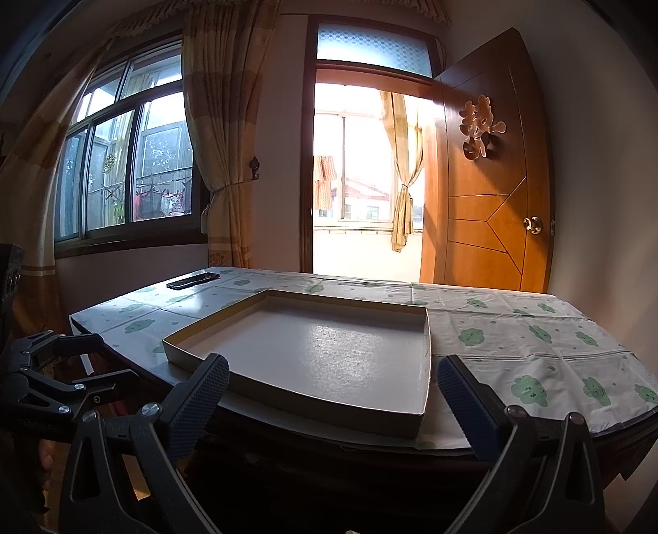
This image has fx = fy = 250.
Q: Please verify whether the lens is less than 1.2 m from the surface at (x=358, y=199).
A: nope
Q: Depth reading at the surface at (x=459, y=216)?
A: approx. 1.11 m
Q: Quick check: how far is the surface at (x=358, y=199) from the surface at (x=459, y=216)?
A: approx. 1.80 m
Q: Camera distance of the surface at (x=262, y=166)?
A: approx. 1.14 m
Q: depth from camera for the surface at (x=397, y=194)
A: approx. 2.73 m
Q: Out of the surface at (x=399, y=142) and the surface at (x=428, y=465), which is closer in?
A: the surface at (x=428, y=465)
